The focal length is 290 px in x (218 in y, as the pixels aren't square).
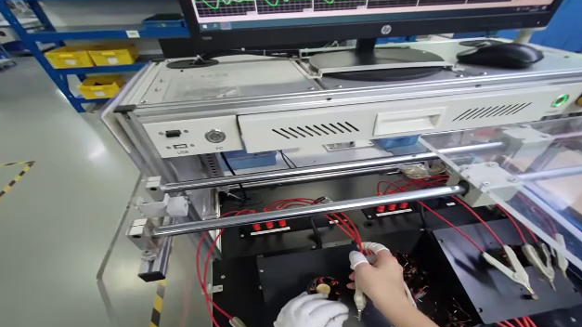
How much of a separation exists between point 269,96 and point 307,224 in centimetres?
40.5

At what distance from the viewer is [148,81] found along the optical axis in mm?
445

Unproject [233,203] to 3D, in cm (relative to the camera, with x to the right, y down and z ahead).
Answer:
(-15.0, 14.3, 76.2)

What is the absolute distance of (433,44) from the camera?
573 millimetres

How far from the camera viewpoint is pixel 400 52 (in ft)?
1.626

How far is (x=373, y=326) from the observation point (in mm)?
378

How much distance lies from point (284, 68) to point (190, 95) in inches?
6.86

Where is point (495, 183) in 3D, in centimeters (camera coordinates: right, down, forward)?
(22.4, 3.0, 31.0)

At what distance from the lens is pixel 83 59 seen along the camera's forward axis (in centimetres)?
315.8

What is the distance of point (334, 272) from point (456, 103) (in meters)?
0.358

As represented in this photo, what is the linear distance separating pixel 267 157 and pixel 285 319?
0.702m

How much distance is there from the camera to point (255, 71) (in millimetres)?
469

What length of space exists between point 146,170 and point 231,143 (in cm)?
12.2

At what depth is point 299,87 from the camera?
0.386 m

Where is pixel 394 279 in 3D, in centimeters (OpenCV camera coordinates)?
(12.2, 18.1, 31.7)

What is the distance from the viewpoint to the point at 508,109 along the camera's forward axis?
0.408m

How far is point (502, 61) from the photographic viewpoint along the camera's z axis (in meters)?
0.437
